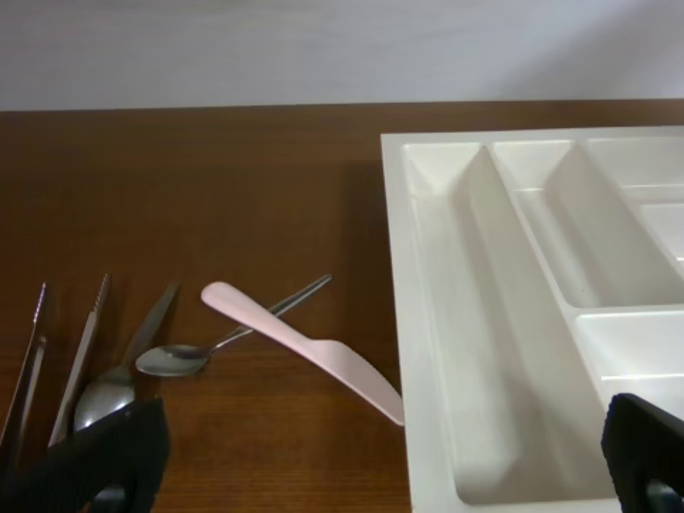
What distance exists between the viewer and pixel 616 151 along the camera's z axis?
0.394m

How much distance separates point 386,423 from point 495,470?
6.2 centimetres

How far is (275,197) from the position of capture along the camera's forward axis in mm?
444

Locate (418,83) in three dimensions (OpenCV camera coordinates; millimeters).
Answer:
(98, -220, 582)

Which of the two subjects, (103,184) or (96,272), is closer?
(96,272)

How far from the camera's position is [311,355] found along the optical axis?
0.294 m

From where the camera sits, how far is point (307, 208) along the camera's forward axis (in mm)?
426

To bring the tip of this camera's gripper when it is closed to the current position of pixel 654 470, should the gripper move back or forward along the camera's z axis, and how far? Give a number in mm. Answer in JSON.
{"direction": "back", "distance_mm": 21}

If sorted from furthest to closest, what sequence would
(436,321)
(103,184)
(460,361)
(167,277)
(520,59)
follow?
(520,59) → (103,184) → (167,277) → (436,321) → (460,361)

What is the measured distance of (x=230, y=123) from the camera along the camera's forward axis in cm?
57.7

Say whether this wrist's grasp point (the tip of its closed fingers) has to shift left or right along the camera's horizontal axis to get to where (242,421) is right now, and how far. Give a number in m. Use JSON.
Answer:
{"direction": "left", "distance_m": 0.064}

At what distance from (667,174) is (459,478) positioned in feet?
1.170

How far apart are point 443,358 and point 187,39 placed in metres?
0.495

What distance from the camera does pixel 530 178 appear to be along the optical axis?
41.0 centimetres

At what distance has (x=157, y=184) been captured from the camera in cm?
47.6

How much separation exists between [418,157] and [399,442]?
0.247m

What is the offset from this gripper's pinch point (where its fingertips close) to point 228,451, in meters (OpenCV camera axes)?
(-0.069, 0.071, 0.162)

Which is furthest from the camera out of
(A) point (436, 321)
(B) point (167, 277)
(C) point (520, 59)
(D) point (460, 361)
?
(C) point (520, 59)

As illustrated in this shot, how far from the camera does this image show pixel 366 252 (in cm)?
37.2

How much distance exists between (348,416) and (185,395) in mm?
99

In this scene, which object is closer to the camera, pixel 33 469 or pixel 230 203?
pixel 33 469

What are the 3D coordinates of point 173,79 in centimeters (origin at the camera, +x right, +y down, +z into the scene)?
(-21.0, -22.3, 60.3)

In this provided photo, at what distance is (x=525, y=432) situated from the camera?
0.802ft

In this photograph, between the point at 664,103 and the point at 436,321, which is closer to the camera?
the point at 436,321

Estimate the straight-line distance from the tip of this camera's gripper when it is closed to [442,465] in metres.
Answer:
0.107

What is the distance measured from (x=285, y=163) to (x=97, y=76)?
0.978 feet

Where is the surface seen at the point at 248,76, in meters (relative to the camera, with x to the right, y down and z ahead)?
(-0.115, -0.226, 0.592)
